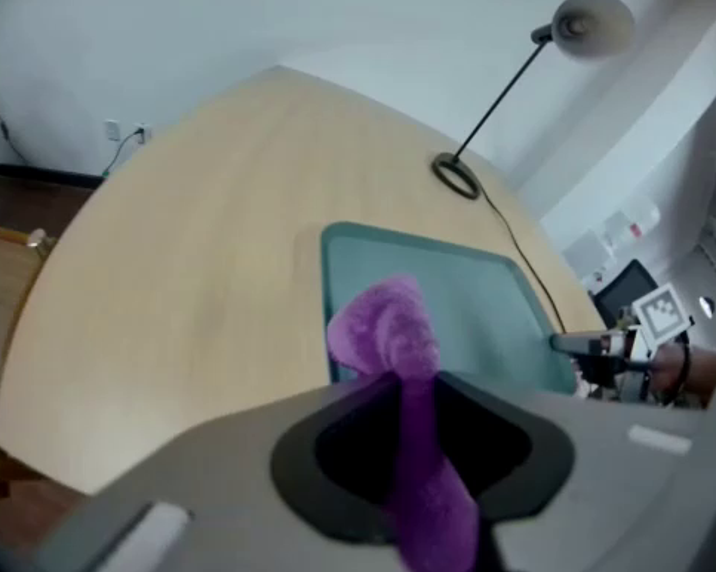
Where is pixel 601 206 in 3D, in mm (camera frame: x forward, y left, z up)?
(793, -1414, 449)

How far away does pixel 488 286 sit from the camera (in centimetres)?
28.3

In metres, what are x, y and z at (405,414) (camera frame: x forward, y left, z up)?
(0.103, -0.022, -0.064)

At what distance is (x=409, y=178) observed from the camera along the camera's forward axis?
37.9 centimetres

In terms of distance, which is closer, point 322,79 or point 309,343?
point 309,343

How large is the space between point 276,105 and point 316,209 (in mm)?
306

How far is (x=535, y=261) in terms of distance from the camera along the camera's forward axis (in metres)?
0.407

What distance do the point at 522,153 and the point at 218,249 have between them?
1220mm

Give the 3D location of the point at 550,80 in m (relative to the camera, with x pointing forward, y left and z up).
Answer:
(0.465, -0.738, 0.828)

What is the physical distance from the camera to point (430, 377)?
0.105 metres

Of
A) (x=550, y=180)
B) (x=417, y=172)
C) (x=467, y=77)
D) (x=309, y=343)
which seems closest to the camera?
(x=309, y=343)

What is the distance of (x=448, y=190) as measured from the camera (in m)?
0.421

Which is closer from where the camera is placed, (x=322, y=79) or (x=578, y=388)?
(x=578, y=388)

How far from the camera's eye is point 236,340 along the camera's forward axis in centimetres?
14.8

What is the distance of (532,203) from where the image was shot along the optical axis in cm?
88.5

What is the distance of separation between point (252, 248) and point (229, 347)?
0.087m

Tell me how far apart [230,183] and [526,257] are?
54.3 cm

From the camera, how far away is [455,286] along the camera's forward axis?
0.257 m

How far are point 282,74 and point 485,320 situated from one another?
78.0 centimetres

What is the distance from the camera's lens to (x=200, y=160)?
218mm

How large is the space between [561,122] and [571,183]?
0.997 ft

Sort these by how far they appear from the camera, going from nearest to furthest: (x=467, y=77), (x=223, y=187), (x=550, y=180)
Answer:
1. (x=223, y=187)
2. (x=467, y=77)
3. (x=550, y=180)

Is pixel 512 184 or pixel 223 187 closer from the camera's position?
pixel 223 187
